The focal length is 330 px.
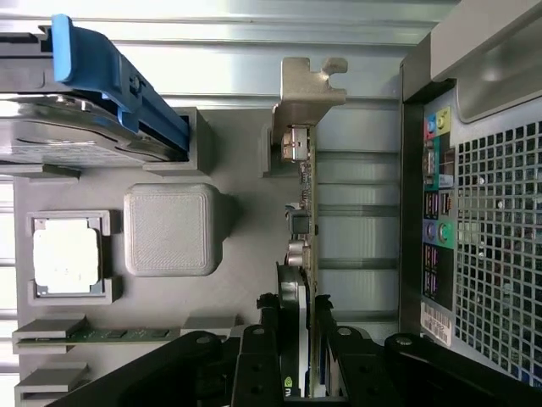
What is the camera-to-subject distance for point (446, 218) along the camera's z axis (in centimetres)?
20.2

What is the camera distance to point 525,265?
5.61 inches

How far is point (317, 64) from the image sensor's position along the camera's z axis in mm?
247

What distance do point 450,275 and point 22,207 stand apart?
29.3 centimetres

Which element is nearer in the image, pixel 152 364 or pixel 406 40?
pixel 152 364

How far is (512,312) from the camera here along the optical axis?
0.488 feet

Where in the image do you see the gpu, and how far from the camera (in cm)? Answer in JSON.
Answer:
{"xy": [302, 222], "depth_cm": 14.9}

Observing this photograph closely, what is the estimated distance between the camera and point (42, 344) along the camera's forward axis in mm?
213

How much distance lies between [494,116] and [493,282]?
0.268ft

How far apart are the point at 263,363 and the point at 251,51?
8.83 inches

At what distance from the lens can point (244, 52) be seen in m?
0.247

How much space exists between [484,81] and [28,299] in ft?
1.054

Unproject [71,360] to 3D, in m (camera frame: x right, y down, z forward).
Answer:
(-0.145, 0.112, 0.241)

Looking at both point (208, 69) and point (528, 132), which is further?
point (208, 69)

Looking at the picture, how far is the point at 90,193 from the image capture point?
0.784ft

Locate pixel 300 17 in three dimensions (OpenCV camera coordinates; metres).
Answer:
(0.022, -0.142, 0.246)

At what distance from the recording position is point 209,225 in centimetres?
10.2

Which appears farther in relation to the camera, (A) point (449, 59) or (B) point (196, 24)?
(B) point (196, 24)
